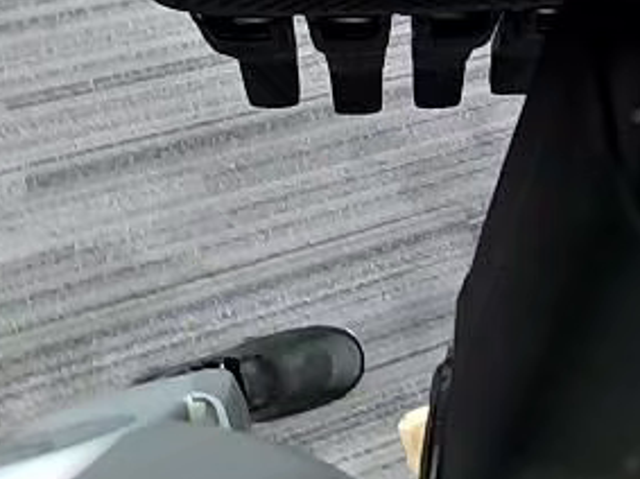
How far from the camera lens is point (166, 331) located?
603 millimetres

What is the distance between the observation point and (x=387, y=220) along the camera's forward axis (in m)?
0.626

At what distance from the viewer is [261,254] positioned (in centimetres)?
61.7

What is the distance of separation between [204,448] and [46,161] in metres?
0.512

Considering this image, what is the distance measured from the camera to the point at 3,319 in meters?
0.599

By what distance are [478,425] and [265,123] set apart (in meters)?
0.582

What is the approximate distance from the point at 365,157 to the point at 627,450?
58.3 centimetres

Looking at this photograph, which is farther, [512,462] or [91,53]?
[91,53]

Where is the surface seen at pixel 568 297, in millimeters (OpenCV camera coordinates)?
(21, 5, 56)

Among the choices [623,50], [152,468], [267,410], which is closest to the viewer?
[623,50]

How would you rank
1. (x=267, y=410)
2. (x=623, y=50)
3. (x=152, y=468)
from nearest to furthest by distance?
(x=623, y=50) < (x=152, y=468) < (x=267, y=410)

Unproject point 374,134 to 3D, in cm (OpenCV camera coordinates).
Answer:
(5.2, -9.8, 63.8)

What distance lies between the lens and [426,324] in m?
0.613

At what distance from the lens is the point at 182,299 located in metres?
0.607

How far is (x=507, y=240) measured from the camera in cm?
6.3

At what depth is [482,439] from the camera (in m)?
0.070

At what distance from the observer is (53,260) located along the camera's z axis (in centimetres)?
60.8

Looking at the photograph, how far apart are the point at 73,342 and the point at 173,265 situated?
0.323 feet

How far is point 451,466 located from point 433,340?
1.790ft

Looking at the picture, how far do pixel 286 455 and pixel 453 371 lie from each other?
3.86 inches

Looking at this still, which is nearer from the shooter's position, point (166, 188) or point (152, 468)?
point (152, 468)

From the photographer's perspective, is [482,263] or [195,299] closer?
[482,263]

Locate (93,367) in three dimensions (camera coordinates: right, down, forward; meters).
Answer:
(-0.182, 0.104, 0.597)
